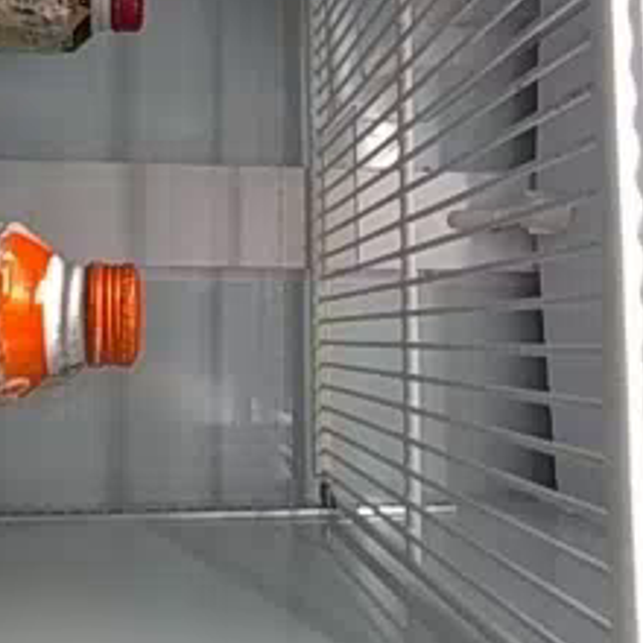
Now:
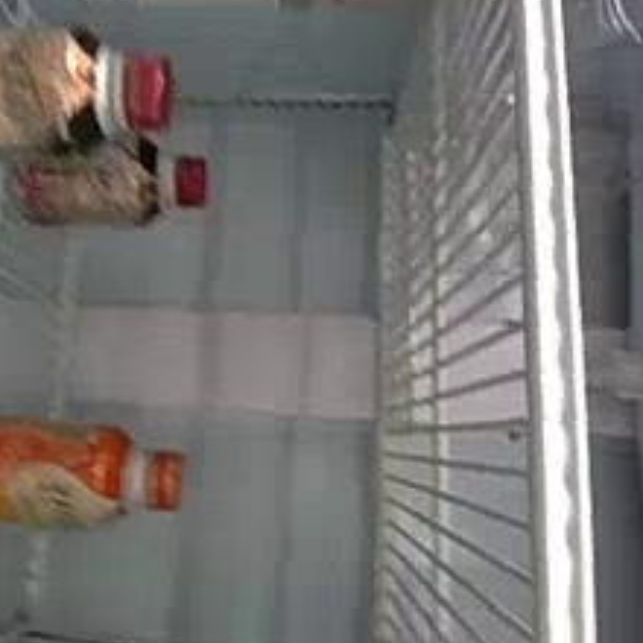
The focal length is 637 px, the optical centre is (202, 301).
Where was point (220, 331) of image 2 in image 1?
[140, 182]
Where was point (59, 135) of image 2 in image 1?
out of view
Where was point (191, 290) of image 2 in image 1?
[105, 141]
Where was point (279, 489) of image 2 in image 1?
[209, 344]
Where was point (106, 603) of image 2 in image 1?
[36, 475]
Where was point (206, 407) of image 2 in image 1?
hidden
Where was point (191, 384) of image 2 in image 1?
[114, 241]
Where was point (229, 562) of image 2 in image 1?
[162, 421]
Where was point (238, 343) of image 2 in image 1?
[162, 195]
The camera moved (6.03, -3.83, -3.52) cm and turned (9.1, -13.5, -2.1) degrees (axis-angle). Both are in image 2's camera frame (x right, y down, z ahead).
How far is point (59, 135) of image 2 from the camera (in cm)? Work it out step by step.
Same point in image 1: out of view, so can't triangulate
Depth by eye ~ 29.9 cm
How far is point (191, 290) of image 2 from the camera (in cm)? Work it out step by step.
Same point in image 1: (105, 141)
Lens distortion: small
Corrected for the turn = (105, 141) rotated by (-9.1, 13.5, 2.1) degrees = (261, 246)
Shift in x = 261 - 191 = 70 px
Pixels from centre = 261 - 202 = 59 px
Depth = (focal length * move right - pixels from centre * move ahead) / shift = (637 * 6.03 - 59 * (-3.52)) / 70 = (3841.11 - (-207.68)) / 70 = 4048.79 / 70 = 57.8 cm
